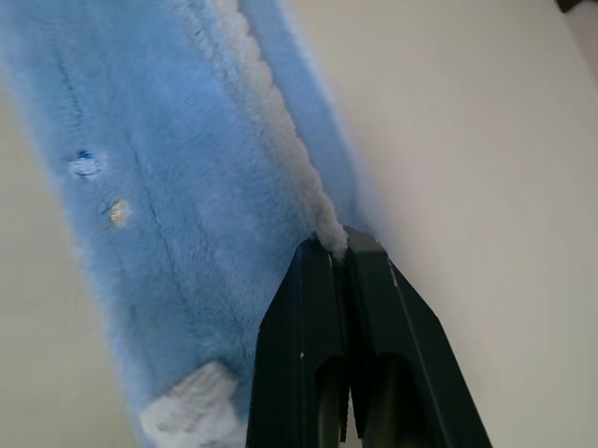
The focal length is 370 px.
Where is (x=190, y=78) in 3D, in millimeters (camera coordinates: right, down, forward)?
(-31, -43, 109)

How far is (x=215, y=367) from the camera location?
0.306ft

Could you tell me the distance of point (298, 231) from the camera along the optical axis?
10.2 centimetres

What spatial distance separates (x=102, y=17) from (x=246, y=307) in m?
0.099

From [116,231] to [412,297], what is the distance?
79 millimetres

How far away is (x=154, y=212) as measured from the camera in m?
0.103

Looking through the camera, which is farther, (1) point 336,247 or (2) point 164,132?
(2) point 164,132

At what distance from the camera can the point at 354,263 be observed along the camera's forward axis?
0.071m

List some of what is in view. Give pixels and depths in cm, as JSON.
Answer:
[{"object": "towel", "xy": [178, 188], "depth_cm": 10.5}]

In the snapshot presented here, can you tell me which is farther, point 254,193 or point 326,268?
point 254,193

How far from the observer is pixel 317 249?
79mm

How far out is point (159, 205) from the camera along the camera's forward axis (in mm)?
103

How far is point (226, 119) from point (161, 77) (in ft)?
0.080

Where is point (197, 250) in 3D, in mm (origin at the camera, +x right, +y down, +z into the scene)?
(-27, 7, 101)

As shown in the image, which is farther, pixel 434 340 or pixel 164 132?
pixel 164 132

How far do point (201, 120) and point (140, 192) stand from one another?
27 mm

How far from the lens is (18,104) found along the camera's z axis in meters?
0.110

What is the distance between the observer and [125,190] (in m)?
0.104
